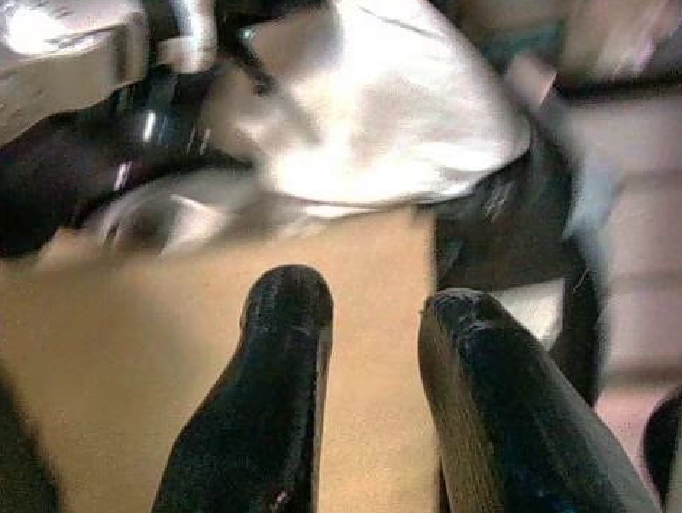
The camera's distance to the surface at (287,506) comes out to 5.7 cm.
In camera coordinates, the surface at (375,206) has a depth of 40.0 cm.
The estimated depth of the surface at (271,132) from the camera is 38.2 cm.
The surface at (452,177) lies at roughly 39.7 cm from the camera.
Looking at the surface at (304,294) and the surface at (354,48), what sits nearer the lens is the surface at (304,294).
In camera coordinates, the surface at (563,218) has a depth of 41.4 cm.
